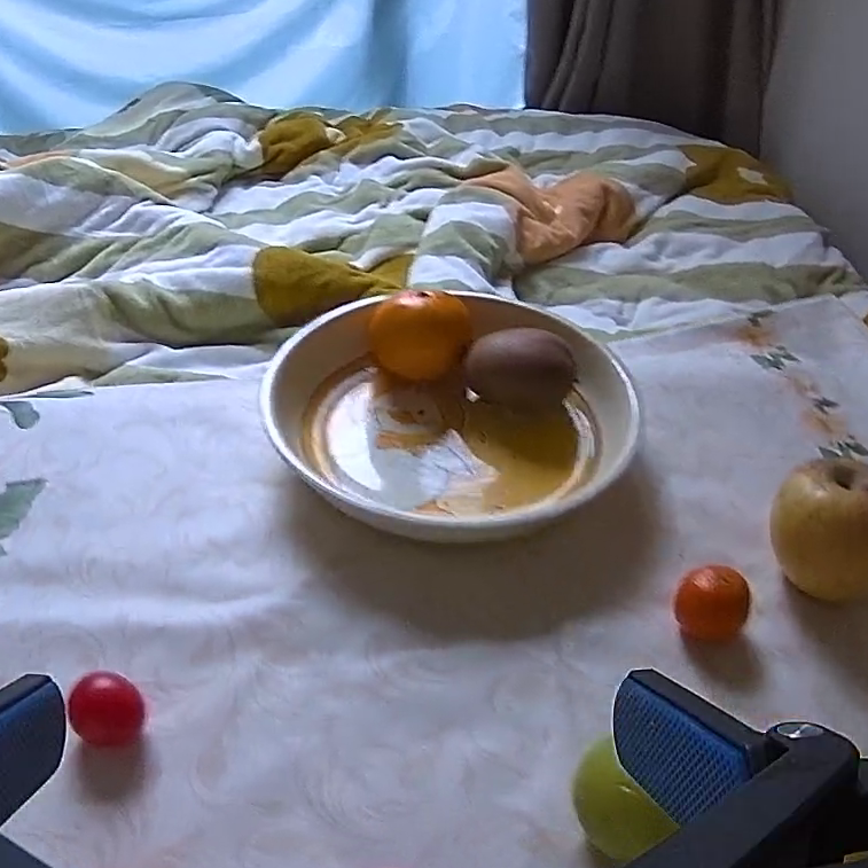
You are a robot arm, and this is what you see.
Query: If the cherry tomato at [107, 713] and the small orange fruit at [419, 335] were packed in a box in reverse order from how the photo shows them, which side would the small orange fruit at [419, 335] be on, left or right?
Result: Left.
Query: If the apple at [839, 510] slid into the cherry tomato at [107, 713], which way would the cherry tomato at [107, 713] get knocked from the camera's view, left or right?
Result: Left.
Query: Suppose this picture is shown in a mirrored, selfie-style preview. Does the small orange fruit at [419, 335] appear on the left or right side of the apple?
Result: Right.
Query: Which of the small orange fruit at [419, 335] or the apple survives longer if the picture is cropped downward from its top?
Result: The apple.
